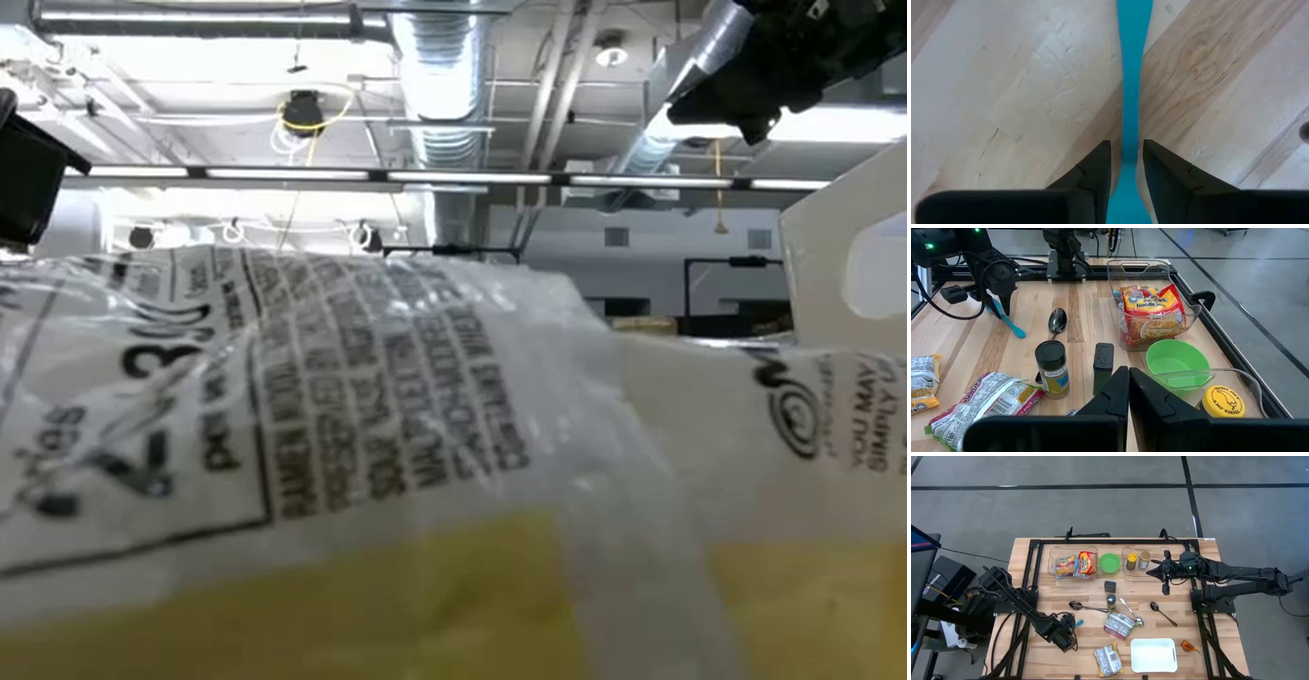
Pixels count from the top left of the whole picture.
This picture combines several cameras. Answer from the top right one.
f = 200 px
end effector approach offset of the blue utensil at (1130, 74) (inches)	0.6
